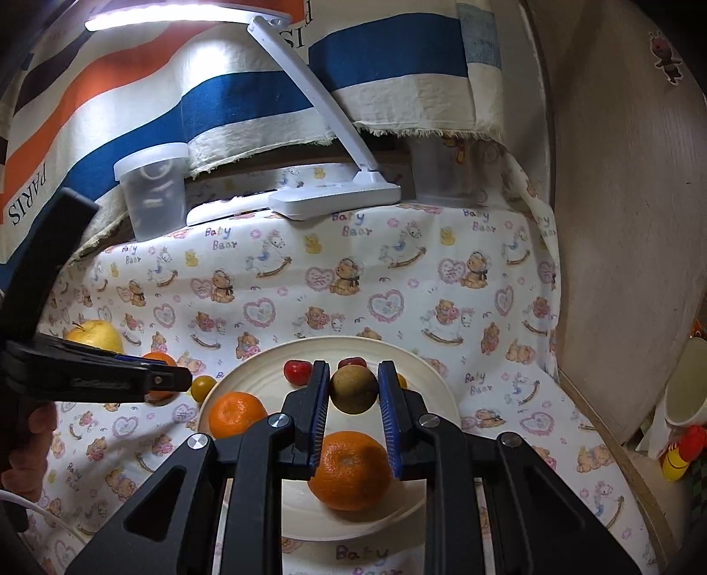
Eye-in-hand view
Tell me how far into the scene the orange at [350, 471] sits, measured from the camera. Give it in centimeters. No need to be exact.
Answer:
Depth: 12 centimeters.
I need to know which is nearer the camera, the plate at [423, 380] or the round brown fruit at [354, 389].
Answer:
The round brown fruit is nearer the lens.
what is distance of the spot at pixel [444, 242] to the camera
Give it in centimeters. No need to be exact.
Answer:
Maybe 26 centimeters.
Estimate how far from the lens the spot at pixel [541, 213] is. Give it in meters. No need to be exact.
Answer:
Estimated at 0.23 meters.
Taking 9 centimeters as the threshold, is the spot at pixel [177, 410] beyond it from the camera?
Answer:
yep
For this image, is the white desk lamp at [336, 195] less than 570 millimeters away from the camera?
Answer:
yep
